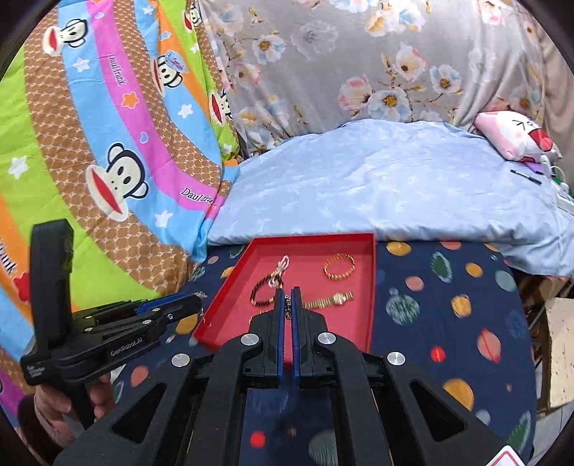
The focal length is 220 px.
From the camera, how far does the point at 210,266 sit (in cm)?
50.6

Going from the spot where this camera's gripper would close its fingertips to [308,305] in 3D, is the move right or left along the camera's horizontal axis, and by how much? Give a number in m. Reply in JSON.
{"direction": "right", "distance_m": 0.031}

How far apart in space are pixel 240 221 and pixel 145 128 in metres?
0.457

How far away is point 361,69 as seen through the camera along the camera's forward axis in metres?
0.750

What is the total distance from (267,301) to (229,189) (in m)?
0.507

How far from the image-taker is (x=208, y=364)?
2.77 inches

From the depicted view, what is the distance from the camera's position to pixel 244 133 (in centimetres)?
105.5

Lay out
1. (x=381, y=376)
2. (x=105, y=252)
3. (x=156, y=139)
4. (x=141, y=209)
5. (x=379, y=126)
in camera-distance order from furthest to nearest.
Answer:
(x=379, y=126), (x=156, y=139), (x=141, y=209), (x=105, y=252), (x=381, y=376)

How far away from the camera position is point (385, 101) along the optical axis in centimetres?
83.9

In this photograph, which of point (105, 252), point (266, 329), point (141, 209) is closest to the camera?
point (266, 329)

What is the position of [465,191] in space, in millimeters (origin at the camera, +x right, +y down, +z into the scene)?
(437, -122, 410)

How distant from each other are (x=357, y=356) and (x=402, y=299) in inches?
10.81

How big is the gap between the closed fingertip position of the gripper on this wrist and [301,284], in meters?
0.256

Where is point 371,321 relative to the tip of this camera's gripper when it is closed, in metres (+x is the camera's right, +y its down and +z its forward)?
(0.096, 0.056, 0.104)

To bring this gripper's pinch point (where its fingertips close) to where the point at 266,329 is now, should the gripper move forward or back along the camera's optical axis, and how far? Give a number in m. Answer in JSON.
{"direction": "back", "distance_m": 0.041}

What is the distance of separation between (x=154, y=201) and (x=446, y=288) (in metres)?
0.714

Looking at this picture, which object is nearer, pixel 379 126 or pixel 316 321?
pixel 316 321

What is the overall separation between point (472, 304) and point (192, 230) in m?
0.609

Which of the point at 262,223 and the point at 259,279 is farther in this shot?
the point at 262,223

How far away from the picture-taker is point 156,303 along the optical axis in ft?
0.574

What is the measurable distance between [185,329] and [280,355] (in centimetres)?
36.0

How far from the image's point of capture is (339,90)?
86.5cm

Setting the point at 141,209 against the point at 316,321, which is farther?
the point at 141,209

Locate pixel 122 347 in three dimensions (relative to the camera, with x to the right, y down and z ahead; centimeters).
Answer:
(-9.9, 6.4, 9.4)

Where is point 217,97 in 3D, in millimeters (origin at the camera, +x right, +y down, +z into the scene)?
(-331, -678, 851)

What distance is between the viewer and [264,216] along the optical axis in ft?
1.763

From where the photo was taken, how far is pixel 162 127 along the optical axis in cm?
61.2
